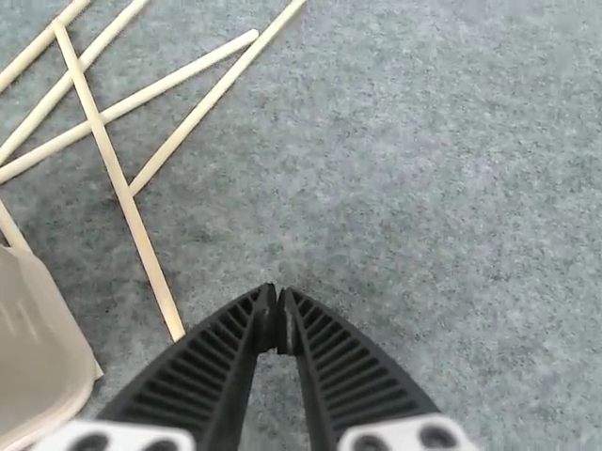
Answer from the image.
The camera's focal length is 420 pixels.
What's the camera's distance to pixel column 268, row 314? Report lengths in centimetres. 12.7
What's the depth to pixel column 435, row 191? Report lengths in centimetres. 22.4
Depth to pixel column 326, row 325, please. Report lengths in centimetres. 11.7
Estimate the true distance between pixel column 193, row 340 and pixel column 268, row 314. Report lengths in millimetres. 27
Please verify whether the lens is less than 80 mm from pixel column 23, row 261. No
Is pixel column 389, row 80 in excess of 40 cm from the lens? No
